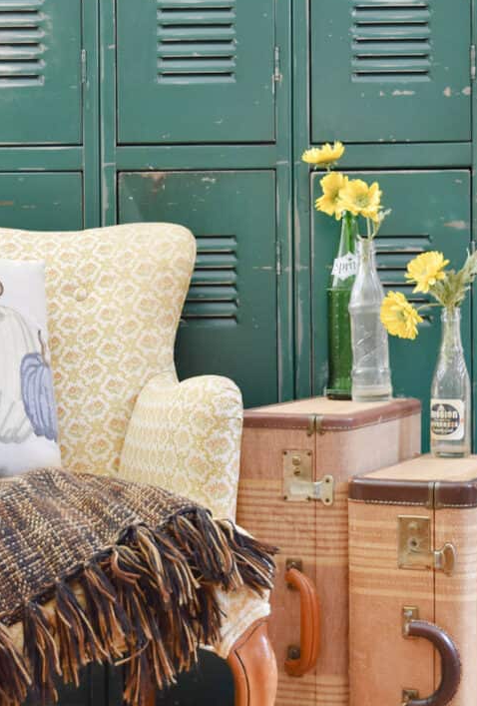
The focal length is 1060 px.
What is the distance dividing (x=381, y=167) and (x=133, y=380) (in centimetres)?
65

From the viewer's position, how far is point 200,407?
1.45 meters

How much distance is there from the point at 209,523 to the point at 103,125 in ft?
3.44

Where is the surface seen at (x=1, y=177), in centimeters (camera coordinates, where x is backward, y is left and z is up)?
(-207, 46, 34)

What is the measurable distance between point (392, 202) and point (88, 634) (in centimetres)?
116

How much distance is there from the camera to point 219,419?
1423 millimetres

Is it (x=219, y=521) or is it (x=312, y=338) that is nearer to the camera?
(x=219, y=521)

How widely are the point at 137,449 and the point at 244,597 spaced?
383 mm

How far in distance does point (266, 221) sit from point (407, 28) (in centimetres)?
45

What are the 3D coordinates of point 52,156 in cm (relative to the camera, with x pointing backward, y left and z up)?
(-205, 36, 38)

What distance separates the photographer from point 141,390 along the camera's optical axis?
5.86 ft

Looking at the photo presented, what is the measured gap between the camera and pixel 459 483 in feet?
4.67

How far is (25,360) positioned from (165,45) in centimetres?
74

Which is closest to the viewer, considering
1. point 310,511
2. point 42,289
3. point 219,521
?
point 219,521

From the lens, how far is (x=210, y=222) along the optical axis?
2052mm

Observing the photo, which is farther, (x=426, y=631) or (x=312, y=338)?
(x=312, y=338)

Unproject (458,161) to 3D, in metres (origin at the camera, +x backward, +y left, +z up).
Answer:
(-2.02, -0.42, 0.36)

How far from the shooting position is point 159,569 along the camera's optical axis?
46.4 inches

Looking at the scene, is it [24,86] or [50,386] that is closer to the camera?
[50,386]

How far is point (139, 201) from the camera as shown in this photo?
6.75 ft

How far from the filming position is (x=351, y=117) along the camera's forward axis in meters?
2.04

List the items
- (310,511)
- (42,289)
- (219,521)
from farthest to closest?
(42,289), (310,511), (219,521)

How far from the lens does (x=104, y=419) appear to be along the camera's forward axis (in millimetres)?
1774
